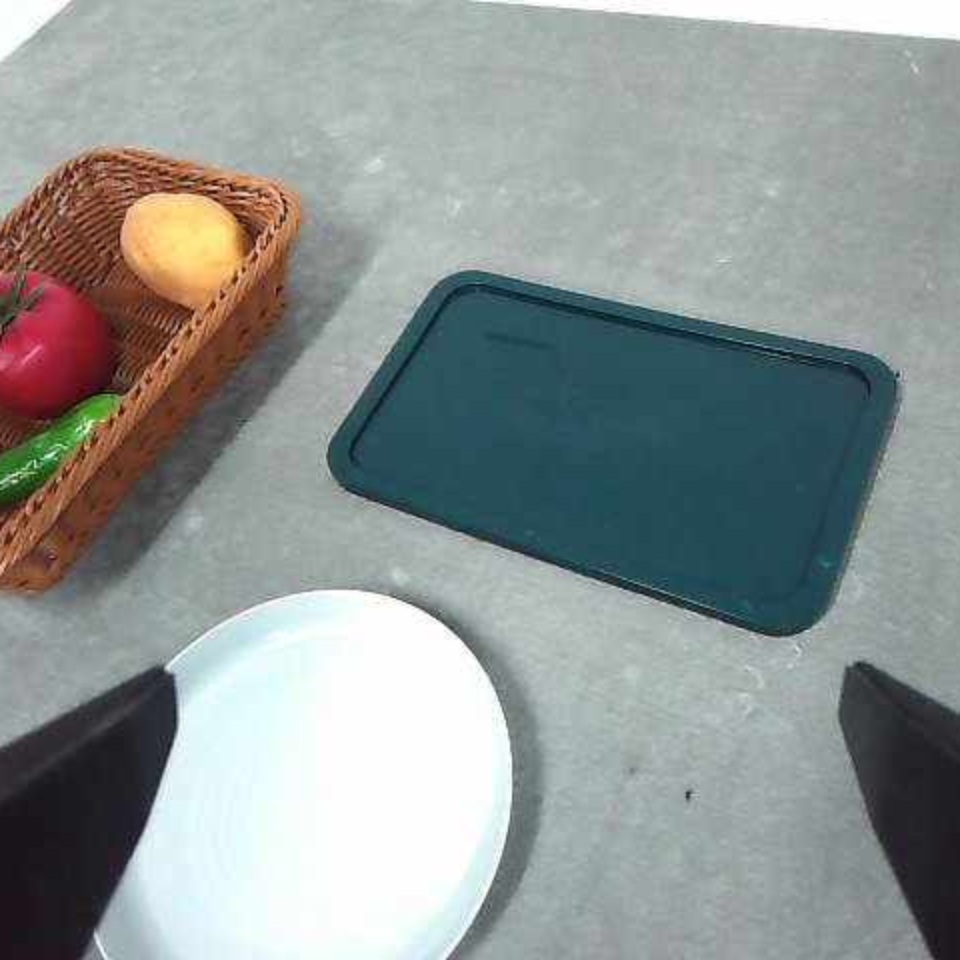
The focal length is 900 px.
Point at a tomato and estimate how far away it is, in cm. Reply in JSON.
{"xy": [37, 345], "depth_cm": 49.3}
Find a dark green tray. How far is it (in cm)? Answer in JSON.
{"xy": [677, 459], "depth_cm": 44.9}
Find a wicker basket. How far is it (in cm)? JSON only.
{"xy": [179, 351], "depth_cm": 47.2}
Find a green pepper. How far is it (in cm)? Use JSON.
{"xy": [23, 469], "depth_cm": 47.6}
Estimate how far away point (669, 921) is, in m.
0.34
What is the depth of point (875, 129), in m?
0.56
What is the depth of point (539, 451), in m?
0.47
